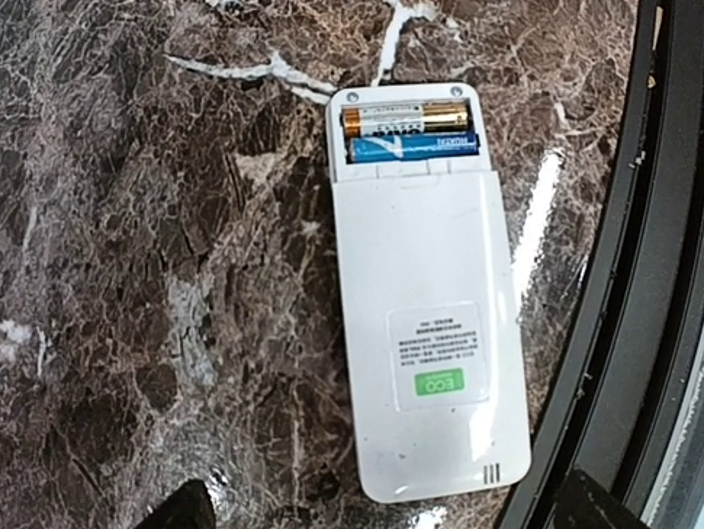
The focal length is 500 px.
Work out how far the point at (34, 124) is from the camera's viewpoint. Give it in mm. 176 millimetres.
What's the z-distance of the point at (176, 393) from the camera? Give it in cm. Its depth is about 16.3 centimetres.
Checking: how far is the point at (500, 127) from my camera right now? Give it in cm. About 17.5 centimetres.
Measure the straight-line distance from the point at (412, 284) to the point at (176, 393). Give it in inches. Just about 3.5 inches.
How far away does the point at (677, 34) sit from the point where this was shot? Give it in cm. Estimated at 18.1 centimetres.
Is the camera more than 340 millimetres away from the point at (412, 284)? no
